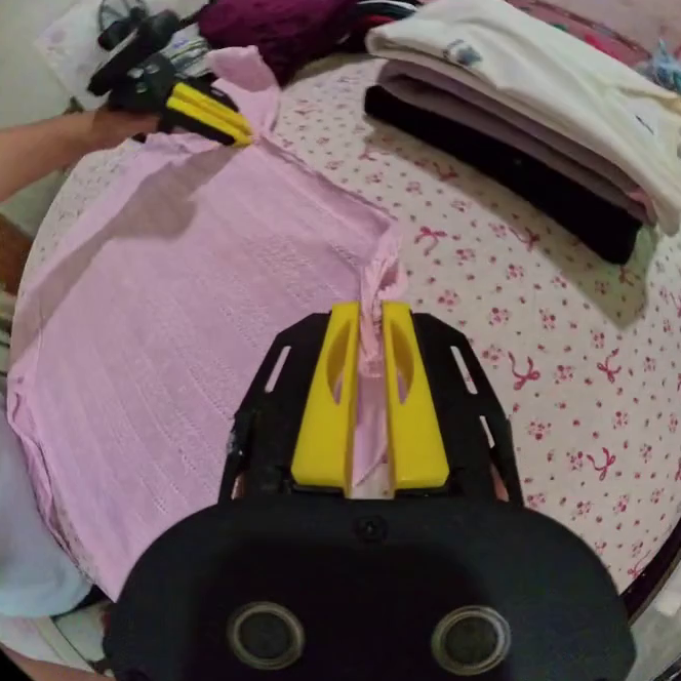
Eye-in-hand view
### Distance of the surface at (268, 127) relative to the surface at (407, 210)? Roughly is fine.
26 cm

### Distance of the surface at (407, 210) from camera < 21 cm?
nope

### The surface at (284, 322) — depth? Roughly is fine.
25 cm

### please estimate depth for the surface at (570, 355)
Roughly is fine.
20 cm

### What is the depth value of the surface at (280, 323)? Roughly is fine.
26 cm

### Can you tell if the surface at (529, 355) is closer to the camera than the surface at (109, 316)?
yep

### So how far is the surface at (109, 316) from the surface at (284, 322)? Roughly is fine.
24 cm

